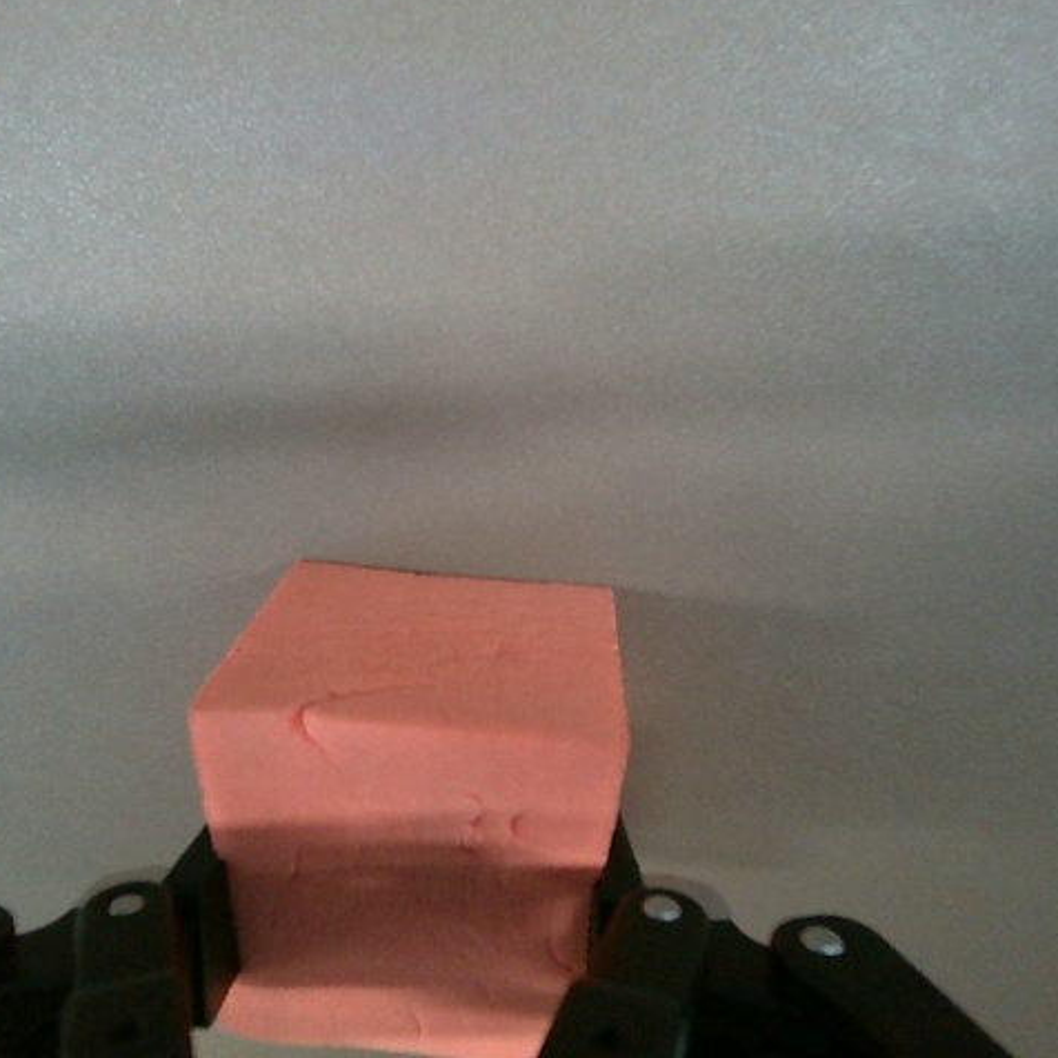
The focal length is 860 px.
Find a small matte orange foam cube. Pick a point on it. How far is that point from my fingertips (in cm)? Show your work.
Where the fingertips would meet: at (421, 859), depth ≈ 16.4 cm
Small matte orange foam cube: at (412, 734), depth ≈ 11.9 cm
Ahead = object depth − fingertip depth = 11.9 − 16.4 = -4.5 cm
Right of the fingertips ≈ 0.2 cm
Down from the fingertips ≈ -3.4 cm
Straight-line distance = √(ahead² + right² + down²) = √((-4.5)² + 0.2² + (-3.4)²) = 5.6 cm
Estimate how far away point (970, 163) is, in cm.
13.7
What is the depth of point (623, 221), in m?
0.144
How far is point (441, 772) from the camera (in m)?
0.121
